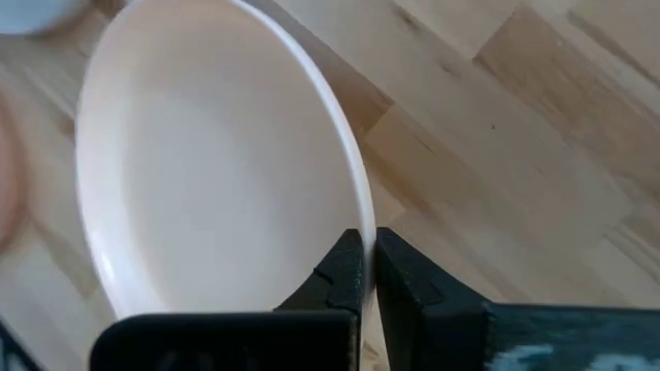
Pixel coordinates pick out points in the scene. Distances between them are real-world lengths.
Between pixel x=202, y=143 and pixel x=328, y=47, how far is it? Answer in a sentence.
The Euclidean distance from pixel x=328, y=47 to pixel x=202, y=143 measures 111 mm.
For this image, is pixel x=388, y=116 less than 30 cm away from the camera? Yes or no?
Yes
